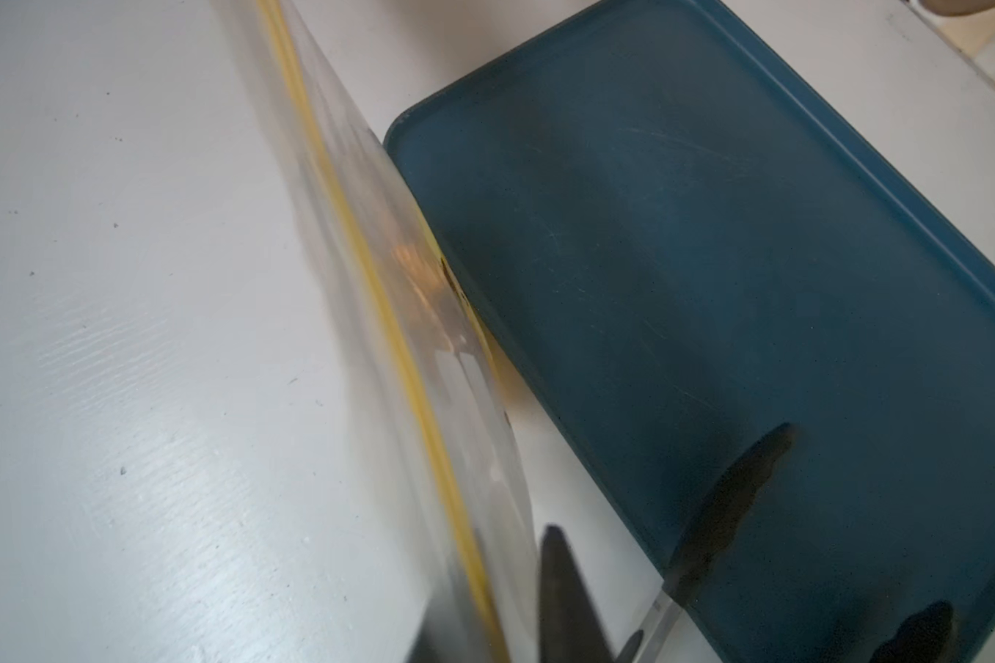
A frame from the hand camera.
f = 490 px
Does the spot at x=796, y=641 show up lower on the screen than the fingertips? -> yes
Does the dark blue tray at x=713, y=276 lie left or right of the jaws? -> right
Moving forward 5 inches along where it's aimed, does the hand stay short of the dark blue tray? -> yes
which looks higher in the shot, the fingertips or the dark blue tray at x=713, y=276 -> the dark blue tray at x=713, y=276
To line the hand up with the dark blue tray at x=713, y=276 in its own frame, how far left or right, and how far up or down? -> right: 4.8 inches and down: 1.6 inches
